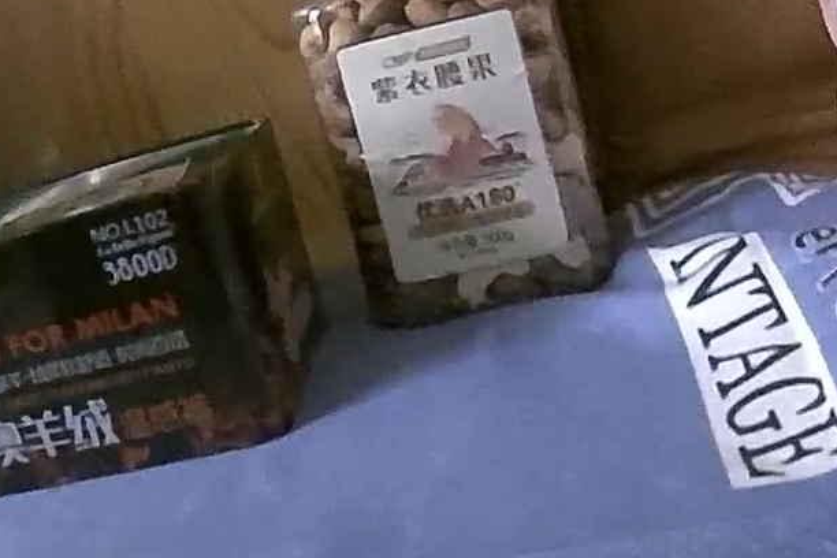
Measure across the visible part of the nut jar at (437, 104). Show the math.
True size ≈ 8.8 cm
Endpoints: (327, 132), (570, 71)
Size in the image = √((570 − 327)² + (132 − 71)²) = 251 px
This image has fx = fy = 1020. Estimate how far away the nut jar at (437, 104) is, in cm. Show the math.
Distance from the camera = focal length × true size ÷ size in the image = 1020 × 8.8 ÷ 251 = 35.8 cm
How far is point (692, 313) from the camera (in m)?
0.288
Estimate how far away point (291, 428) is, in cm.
31.4
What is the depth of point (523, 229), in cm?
34.8
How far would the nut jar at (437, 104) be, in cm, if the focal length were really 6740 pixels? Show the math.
Distance from the camera = focal length × true size ÷ size in the image = 6740 × 8.8 ÷ 251 = 236.3 cm
